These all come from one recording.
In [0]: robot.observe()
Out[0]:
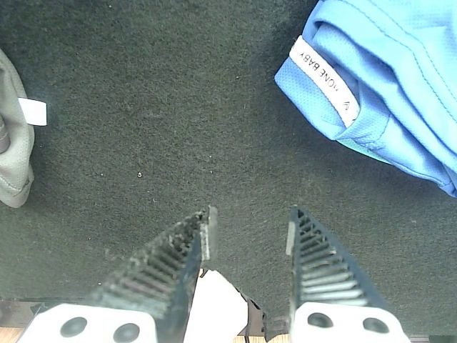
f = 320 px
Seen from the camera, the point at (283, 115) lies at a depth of 21.1 centimetres.
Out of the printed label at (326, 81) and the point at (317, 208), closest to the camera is the printed label at (326, 81).
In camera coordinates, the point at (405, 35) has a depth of 14.4 centimetres.
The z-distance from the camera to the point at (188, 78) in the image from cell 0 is 20.2 centimetres.
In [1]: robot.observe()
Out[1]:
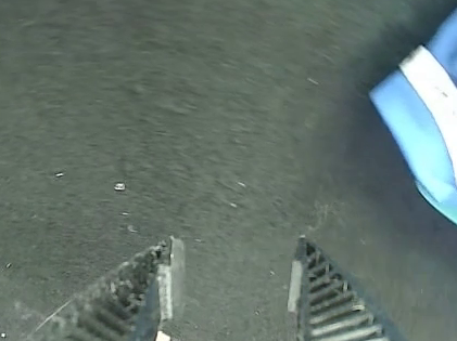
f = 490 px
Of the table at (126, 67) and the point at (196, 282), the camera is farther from the point at (196, 282).
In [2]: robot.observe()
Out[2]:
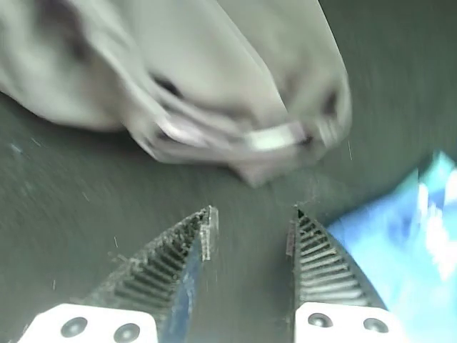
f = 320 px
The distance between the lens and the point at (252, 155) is 25.5 centimetres.
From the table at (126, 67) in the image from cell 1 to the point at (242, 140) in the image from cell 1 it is 6.0 centimetres.
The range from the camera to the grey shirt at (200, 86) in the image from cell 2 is 23.8 centimetres.
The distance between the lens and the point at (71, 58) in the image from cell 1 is 20.5 centimetres.
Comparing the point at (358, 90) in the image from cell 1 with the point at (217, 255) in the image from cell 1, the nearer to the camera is the point at (358, 90) in the image from cell 1.
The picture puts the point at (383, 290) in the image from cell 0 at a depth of 27.6 centimetres.
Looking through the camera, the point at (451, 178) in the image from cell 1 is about 18.6 centimetres away.
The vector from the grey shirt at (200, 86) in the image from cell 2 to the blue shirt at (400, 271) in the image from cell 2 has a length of 21.0 centimetres.
